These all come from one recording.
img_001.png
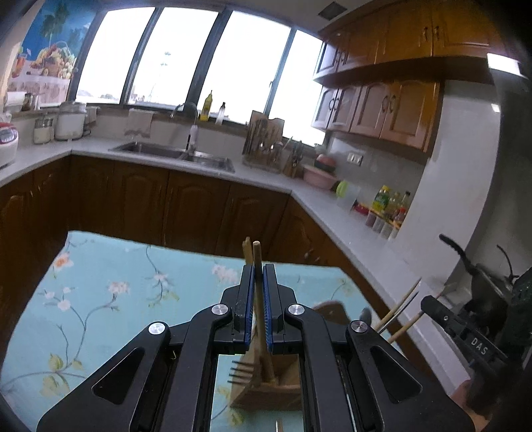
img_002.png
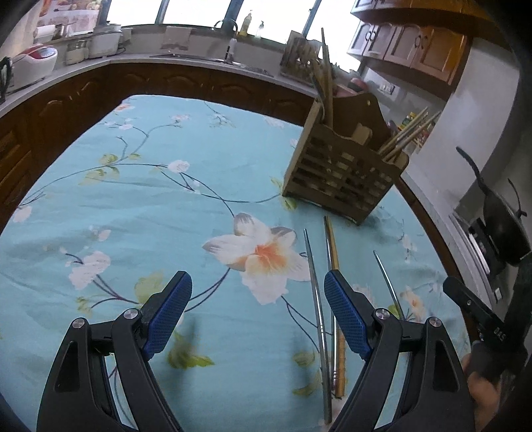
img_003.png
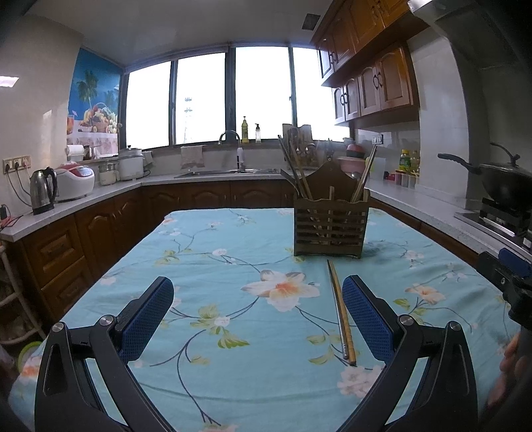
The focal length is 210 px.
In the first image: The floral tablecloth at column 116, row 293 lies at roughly 0.30 m from the camera.
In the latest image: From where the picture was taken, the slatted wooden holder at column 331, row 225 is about 0.37 m away.
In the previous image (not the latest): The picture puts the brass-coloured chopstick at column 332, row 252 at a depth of 0.24 m.
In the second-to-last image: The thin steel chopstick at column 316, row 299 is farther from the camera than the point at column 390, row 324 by 0.13 m.
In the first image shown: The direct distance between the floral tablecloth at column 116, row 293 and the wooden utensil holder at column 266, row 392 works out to 0.31 m.
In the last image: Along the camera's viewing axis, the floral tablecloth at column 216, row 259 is 0.39 m out.
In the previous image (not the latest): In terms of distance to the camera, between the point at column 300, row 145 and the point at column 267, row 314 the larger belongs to the point at column 300, row 145.
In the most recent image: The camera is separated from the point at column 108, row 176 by 1.42 m.
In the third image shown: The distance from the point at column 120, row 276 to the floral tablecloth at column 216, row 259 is 0.19 m.
